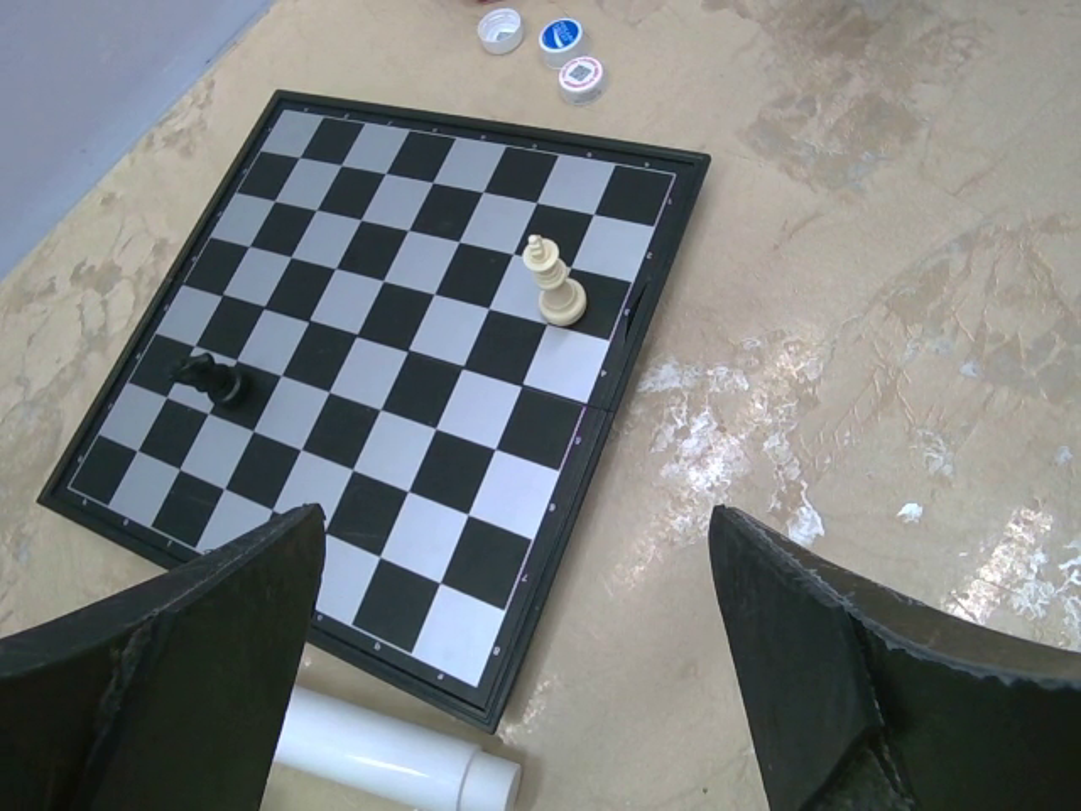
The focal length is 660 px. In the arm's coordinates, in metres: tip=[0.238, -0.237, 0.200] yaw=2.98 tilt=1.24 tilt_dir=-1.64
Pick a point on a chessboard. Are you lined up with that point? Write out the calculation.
Chessboard: pixel (350, 271)
Where the gripper would land if lowered vertically: (631, 602)
Error right in the picture ≈ -0.156 m
Error up in the picture ≈ 0.191 m
Picture right, in the arm's axes = (cos(yaw), sin(yaw)) = (cos(2.98), sin(2.98)) = (-0.987, 0.161)
Picture up, in the arm's axes = (-sin(yaw), cos(yaw)) = (-0.161, -0.987)
Move = error right × picture right + error up × picture up = -0.156 × (-0.987, 0.161) + 0.191 × (-0.161, -0.987) = (0.123, -0.214) m
Goal = tip + move = (0.238, -0.237) + (0.123, -0.214) = (0.361, -0.451) m
Length of the move = √(0.123² + (-0.214)²) = 0.247 m
Lined up (within 0.02 m)? 0.247 ≥ 0.02, so no
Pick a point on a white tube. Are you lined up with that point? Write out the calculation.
White tube: pixel (418, 767)
Where the gripper would land if lowered vertically: (631, 602)
Error right in the picture ≈ -0.093 m
Error up in the picture ≈ -0.071 m
Picture right, in the arm's axes = (cos(yaw), sin(yaw)) = (cos(2.98), sin(2.98)) = (-0.987, 0.161)
Picture up, in the arm's axes = (-sin(yaw), cos(yaw)) = (-0.161, -0.987)
Move = error right × picture right + error up × picture up = -0.093 × (-0.987, 0.161) + (-0.071) × (-0.161, -0.987) = (0.103, 0.055) m
Goal = tip + move = (0.238, -0.237) + (0.103, 0.055) = (0.341, -0.182) m
Length of the move = √(0.103² + 0.055²) = 0.117 m
Lined up (within 0.02 m)? 0.117 ≥ 0.02, so no
